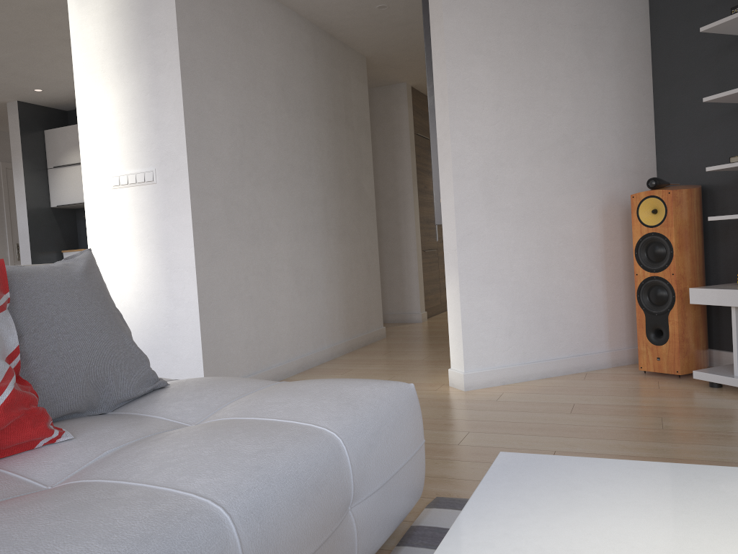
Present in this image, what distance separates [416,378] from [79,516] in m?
3.04

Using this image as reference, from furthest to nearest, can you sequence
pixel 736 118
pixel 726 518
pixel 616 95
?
pixel 616 95
pixel 736 118
pixel 726 518

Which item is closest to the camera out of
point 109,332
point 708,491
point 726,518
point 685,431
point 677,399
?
point 726,518

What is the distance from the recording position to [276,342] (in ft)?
13.4

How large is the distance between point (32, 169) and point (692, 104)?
19.5ft

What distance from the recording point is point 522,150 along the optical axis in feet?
11.8

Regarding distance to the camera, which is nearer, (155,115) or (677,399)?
(677,399)

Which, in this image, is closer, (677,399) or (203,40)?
(677,399)

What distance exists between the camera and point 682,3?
3684 millimetres

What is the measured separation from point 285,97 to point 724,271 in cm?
291

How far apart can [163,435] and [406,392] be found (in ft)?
2.27

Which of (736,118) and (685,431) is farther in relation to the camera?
(736,118)

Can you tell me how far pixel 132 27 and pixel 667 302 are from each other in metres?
3.24

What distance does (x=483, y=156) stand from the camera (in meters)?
3.49

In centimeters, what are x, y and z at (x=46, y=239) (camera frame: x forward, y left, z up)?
(658, 332, 39)

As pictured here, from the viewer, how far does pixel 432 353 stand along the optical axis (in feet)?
15.5

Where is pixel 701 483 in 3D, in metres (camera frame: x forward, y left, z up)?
(0.88, -0.46, -0.28)

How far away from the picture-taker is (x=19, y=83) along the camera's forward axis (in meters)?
5.76

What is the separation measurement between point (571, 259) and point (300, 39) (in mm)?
2450

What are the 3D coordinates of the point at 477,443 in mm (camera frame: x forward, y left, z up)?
(2538, -431, -662)

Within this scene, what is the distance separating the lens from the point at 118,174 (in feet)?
11.6

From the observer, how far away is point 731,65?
343 centimetres

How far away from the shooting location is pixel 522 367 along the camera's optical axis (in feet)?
11.8
